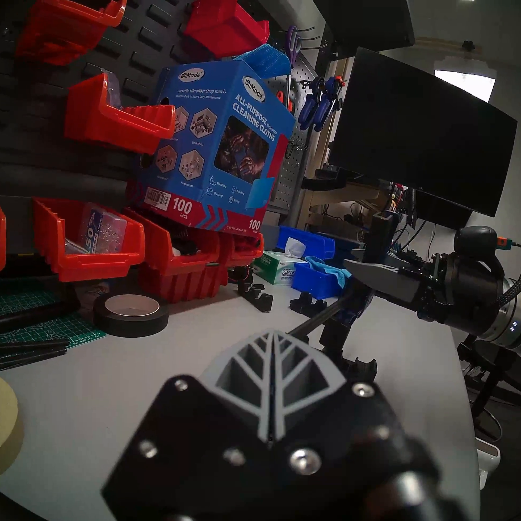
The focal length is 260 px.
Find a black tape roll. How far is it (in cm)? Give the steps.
Location: (123, 315)
Opposite edges: (93, 314), (168, 316)
Apparent size = sqrt((168 - 93)**2 + (316 - 314)**2) = 75 px
Physical size ~ 10.2 cm
Depth = focal length * physical size / apparent size = 260 * 10.2 / 75 = 35.4 cm
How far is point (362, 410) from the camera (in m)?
0.066
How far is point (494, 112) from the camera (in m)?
0.688
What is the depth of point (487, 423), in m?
1.426
